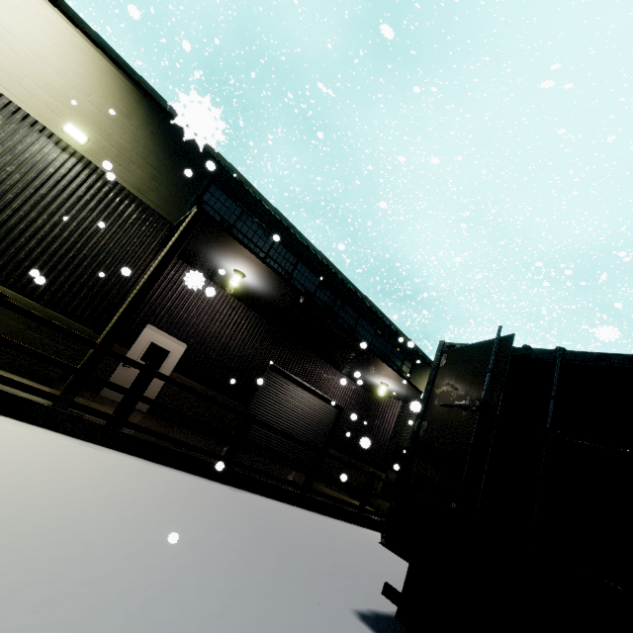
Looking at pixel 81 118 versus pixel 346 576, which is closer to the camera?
pixel 346 576

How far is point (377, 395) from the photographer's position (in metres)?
16.6

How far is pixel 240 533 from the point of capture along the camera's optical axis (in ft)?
14.5

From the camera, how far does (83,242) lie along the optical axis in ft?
25.0

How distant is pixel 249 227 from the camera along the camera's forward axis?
10602 mm

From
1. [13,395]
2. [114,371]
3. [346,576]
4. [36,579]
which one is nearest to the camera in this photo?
[36,579]

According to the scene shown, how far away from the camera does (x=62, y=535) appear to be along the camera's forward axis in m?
2.61

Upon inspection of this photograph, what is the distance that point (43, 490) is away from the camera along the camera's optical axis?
3154 millimetres

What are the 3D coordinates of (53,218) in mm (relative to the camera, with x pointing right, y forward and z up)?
(-6048, 7289, 2266)

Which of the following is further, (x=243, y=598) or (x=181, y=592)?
(x=243, y=598)

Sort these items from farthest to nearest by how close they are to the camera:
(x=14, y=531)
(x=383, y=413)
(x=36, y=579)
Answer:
(x=383, y=413) > (x=14, y=531) > (x=36, y=579)

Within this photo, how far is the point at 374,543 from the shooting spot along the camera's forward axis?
791cm

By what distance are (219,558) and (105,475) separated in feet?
6.55

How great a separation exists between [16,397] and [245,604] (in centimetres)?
529

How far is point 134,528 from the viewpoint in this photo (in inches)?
127

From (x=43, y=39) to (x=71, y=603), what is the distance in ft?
35.3

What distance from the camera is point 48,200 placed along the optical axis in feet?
23.8

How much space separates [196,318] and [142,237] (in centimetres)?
359

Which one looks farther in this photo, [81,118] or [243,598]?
[81,118]

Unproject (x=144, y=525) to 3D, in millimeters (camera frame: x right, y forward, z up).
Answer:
(-1840, 3395, -2244)

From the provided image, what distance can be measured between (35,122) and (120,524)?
8.72 meters

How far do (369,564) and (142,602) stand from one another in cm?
498

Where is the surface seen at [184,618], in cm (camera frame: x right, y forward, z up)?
(-97, 232, -221)
